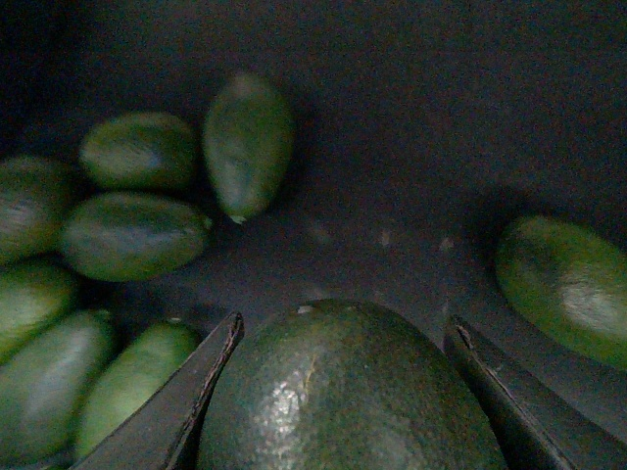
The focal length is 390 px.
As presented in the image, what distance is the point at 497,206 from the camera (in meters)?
0.255

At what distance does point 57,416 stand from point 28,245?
4.33 inches

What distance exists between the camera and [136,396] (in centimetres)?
21.3

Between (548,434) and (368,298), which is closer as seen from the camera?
(548,434)

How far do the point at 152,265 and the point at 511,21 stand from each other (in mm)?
310

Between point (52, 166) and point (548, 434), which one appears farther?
point (52, 166)

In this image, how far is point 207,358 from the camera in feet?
0.249

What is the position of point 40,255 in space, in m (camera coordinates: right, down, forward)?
(-0.185, 0.010, 0.263)

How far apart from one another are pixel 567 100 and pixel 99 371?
354 millimetres

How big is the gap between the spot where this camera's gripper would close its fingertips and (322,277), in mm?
156

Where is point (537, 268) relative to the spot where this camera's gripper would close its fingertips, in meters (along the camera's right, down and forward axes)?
(0.110, -0.007, 0.104)

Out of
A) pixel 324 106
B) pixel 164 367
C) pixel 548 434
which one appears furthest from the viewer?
pixel 324 106

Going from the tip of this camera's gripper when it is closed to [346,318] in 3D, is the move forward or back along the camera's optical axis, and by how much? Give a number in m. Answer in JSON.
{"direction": "back", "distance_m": 0.028}

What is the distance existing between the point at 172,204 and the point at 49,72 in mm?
196

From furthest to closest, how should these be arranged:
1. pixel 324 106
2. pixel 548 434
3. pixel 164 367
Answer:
1. pixel 324 106
2. pixel 164 367
3. pixel 548 434

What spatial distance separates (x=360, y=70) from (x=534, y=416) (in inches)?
10.91

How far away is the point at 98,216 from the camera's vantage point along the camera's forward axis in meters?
0.240

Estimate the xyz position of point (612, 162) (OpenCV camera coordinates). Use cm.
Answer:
(19.7, -5.1, 25.4)

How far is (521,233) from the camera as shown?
215mm

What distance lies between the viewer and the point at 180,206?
0.246 m

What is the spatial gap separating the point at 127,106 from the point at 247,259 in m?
0.165

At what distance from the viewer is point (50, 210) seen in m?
0.252

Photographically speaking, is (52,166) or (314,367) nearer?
(314,367)

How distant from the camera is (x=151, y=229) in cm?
23.7

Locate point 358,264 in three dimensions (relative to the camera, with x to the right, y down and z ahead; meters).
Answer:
(0.029, 0.017, 0.256)

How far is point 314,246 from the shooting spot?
0.262m

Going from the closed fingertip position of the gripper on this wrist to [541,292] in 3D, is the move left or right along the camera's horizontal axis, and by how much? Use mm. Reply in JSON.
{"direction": "right", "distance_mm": 111}
